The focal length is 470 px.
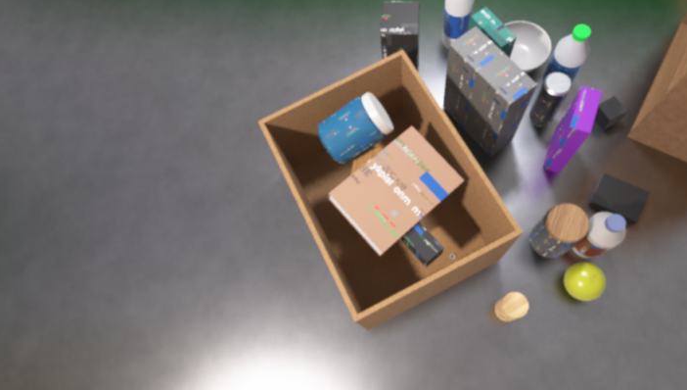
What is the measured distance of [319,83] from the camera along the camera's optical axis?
1134mm

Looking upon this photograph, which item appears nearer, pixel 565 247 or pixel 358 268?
pixel 565 247

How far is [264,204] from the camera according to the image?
1049 mm

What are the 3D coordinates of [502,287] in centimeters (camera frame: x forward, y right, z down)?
(91.5, 31.7, 18.4)

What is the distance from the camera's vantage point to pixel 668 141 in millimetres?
923

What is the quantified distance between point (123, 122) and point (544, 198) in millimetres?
998

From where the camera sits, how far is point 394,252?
967 mm

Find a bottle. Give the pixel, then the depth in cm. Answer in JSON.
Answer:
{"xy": [601, 235], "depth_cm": 81.0}

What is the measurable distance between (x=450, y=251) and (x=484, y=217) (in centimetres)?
12.8

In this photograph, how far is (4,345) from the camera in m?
1.02

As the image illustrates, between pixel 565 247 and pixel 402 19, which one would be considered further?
pixel 402 19

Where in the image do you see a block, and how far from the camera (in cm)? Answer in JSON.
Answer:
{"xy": [610, 113], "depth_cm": 95.9}

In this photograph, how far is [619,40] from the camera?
1.06 meters

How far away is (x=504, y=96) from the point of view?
809 millimetres

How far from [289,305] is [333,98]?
1.397 ft

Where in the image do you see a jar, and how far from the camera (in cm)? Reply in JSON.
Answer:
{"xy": [559, 230], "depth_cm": 80.9}

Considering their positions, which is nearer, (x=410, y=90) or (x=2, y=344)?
(x=410, y=90)

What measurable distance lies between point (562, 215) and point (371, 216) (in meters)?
0.34

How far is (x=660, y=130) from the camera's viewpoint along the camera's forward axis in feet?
2.99

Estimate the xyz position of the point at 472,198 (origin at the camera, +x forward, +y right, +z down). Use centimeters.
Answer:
(87.8, 24.4, 0.7)
